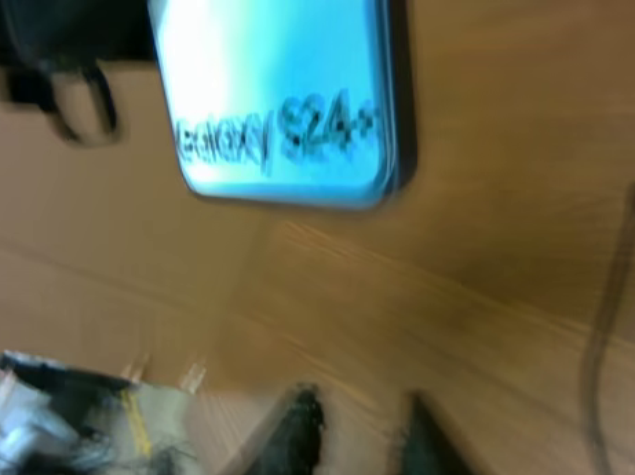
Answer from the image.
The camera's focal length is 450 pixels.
[request] Do you know how far the fingertips are from the phone? Reply in plain English.
[reply] From the fingertips, the distance to the phone comes to 6.9 cm.
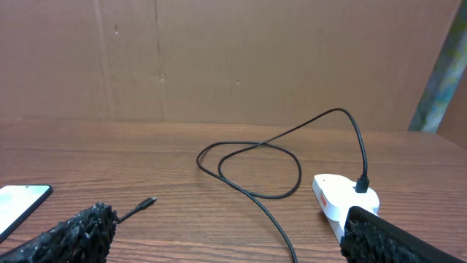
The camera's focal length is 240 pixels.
[request] Do you know how far the fingertips are from the phone? Reply in plain English.
[reply] From the fingertips, the distance to the phone comes to 40.4 cm.
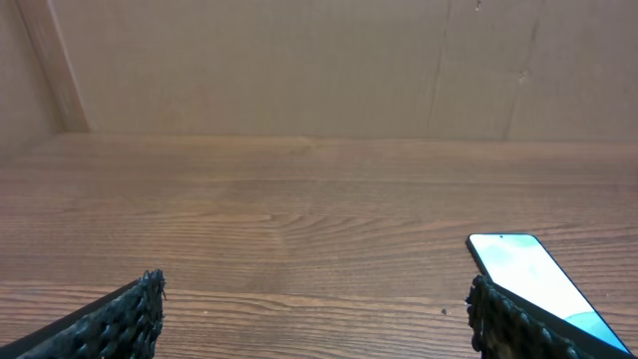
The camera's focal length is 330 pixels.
[request] Do you know how far the fingertips are from the phone? Reply in plain English.
[reply] From the fingertips, the distance to the phone comes to 30.4 cm.
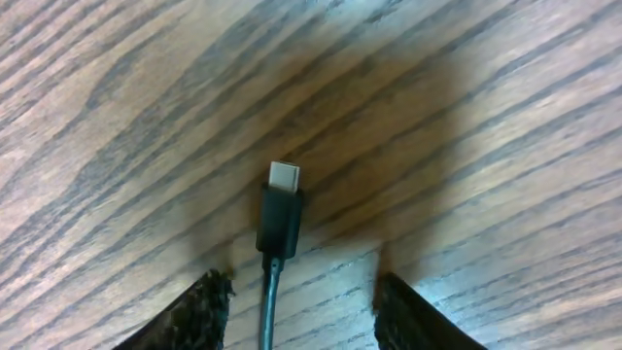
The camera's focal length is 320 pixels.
[request] Do you know how far the fingertips are from the black plug? Reply in plain English.
[reply] From the fingertips, the distance to the black plug comes to 2.9 cm.
